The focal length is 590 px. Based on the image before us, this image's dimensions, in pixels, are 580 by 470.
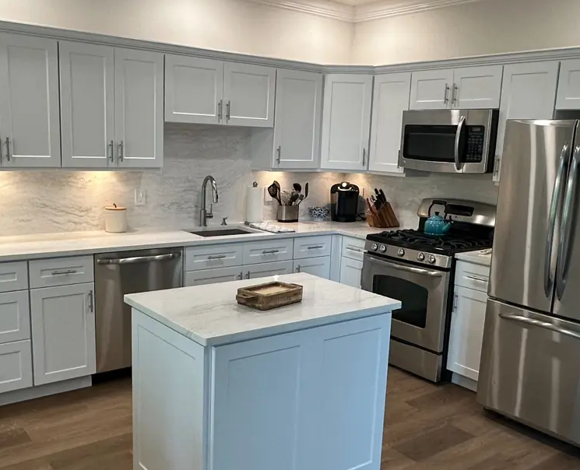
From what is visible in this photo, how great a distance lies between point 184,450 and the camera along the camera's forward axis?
2.29m

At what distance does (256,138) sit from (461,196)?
1.73 metres

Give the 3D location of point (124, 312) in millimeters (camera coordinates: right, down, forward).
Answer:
(-1118, 521, 3921)

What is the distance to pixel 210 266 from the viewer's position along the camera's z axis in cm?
430

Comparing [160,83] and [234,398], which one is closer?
[234,398]

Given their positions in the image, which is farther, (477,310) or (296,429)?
(477,310)

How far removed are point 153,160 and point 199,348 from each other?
7.64ft

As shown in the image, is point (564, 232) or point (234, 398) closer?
point (234, 398)

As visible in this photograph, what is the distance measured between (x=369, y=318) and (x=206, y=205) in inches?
98.6

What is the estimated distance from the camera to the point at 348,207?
5.48 m

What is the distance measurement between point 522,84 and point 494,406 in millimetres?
2109

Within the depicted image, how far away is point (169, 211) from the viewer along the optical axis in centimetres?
460

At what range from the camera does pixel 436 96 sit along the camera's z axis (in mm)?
4536

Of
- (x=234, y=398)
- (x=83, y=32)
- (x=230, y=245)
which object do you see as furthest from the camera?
(x=230, y=245)

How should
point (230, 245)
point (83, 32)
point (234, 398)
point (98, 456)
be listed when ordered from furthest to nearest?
point (230, 245) > point (83, 32) > point (98, 456) > point (234, 398)

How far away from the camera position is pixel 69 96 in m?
3.73

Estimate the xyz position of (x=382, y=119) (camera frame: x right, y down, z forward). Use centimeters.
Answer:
(75, -94, 491)

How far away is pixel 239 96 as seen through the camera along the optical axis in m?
4.54

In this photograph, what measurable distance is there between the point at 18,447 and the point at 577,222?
3.17 m

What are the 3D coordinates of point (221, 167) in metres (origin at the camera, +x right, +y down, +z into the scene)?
(-0.57, -0.56, 4.88)

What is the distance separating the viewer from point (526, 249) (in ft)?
11.2

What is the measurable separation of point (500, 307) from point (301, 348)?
169 cm

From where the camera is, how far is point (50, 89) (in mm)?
3648
